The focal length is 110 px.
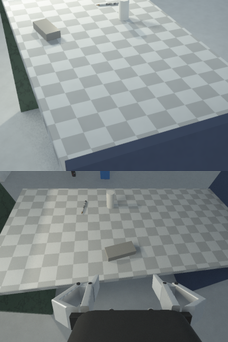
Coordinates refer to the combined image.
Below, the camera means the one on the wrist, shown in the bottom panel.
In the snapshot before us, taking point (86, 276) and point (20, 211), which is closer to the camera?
point (86, 276)

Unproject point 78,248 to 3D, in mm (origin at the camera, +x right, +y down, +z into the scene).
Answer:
(-129, -29, 410)

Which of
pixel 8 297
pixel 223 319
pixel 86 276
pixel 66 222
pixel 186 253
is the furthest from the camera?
pixel 223 319

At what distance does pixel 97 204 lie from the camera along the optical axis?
21.19 inches

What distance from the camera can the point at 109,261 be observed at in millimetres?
385

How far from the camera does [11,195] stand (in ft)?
5.480

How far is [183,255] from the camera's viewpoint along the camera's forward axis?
1.334 ft

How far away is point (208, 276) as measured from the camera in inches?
28.56

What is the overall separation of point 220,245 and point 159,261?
29.6 cm

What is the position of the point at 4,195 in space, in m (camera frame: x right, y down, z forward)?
(-0.537, -0.305, 0.580)

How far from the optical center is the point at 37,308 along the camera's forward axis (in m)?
0.742

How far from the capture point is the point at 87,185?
1.890 m

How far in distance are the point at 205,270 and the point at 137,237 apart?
664mm

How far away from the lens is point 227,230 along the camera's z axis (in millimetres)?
481

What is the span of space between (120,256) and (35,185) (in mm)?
2203

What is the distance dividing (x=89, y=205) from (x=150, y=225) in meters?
0.307
